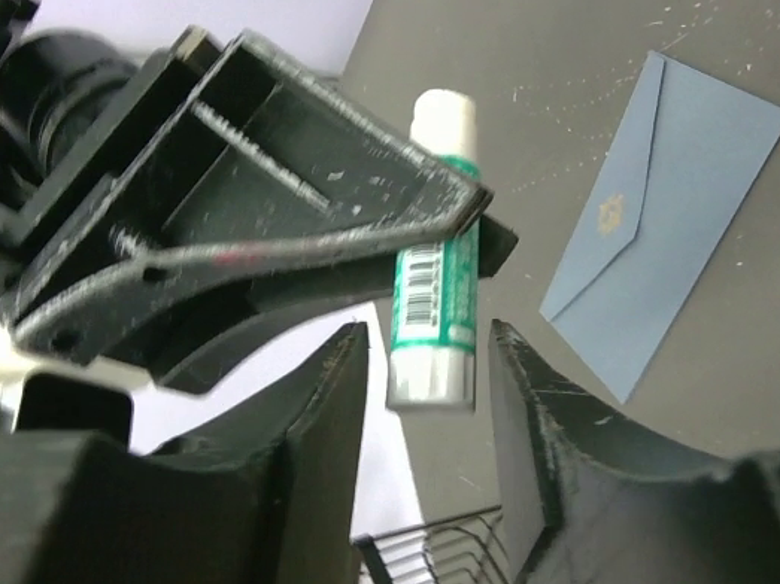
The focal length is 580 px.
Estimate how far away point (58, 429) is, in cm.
18.2
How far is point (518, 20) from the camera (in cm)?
51.0
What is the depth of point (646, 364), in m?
0.397
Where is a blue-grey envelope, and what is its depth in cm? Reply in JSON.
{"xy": [694, 139], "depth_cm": 35.8}
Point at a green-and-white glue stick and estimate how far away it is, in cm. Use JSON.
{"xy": [436, 276], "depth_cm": 12.7}
